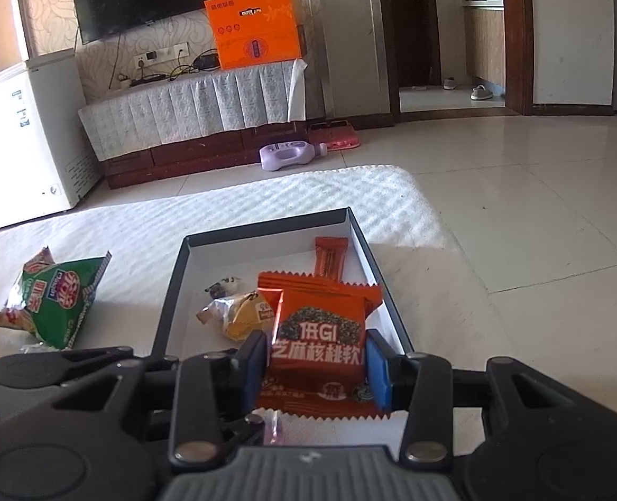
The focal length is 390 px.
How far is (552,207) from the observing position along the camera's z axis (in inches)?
49.86

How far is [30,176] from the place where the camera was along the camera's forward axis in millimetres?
1693

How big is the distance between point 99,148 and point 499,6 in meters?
2.911

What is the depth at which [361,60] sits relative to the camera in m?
2.056

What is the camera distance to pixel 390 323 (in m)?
0.269

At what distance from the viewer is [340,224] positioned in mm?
392

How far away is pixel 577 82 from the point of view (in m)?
2.095

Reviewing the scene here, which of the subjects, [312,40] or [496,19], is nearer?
[312,40]

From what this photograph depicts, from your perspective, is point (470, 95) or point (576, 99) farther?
point (470, 95)

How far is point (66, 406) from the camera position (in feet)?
0.210

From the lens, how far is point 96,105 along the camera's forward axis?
67.88 inches

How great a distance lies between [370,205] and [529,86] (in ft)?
7.908

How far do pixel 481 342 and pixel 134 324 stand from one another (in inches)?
12.03

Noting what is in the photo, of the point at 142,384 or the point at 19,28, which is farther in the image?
the point at 19,28

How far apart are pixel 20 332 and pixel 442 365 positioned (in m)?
0.451

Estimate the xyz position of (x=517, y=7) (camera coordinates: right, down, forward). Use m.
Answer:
(1.338, -1.552, 1.883)

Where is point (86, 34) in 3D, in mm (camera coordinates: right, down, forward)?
(-1322, -1272, 1793)

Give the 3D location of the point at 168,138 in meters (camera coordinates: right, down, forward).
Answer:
(-0.724, -0.573, 1.877)

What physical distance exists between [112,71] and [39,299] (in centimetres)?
224.4

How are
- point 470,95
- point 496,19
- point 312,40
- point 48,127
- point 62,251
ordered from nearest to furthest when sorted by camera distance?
1. point 62,251
2. point 48,127
3. point 312,40
4. point 496,19
5. point 470,95

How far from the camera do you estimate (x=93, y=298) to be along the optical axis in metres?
0.360

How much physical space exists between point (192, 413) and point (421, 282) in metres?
0.296

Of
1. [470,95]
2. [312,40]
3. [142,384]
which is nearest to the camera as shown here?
[142,384]
